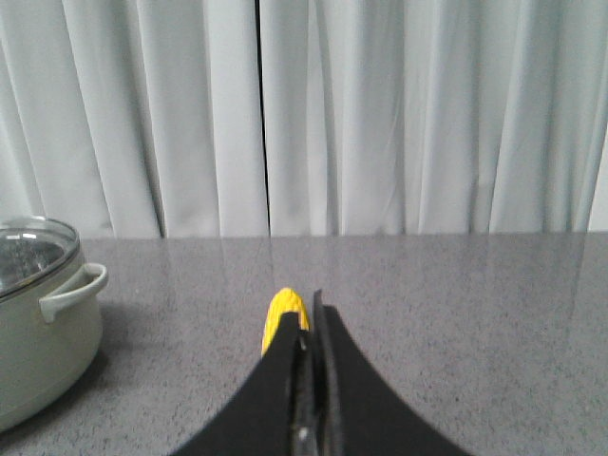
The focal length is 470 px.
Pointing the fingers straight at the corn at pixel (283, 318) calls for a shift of 0.7 cm left and 1.1 cm up.
